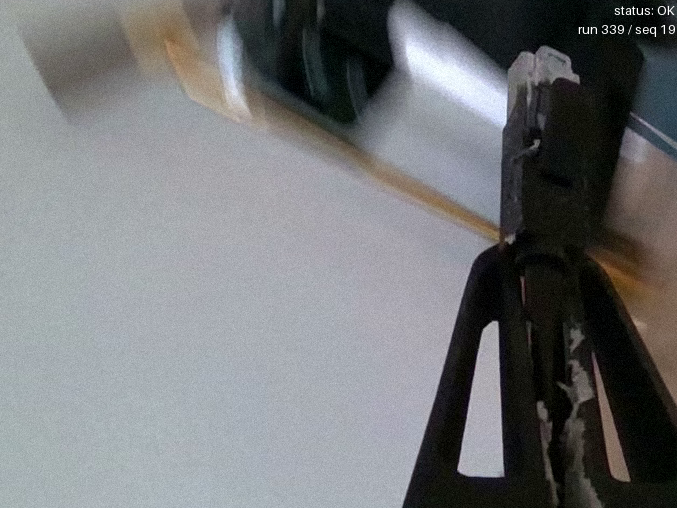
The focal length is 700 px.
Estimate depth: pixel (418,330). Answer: 62.5 cm
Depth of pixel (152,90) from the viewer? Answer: 66.0 cm
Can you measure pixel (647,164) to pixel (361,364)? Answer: 37.6 cm
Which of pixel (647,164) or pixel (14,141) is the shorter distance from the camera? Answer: pixel (14,141)
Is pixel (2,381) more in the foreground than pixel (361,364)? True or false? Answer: true
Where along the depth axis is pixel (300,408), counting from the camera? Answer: 54.1 cm
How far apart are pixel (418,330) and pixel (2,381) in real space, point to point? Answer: 31.4 cm
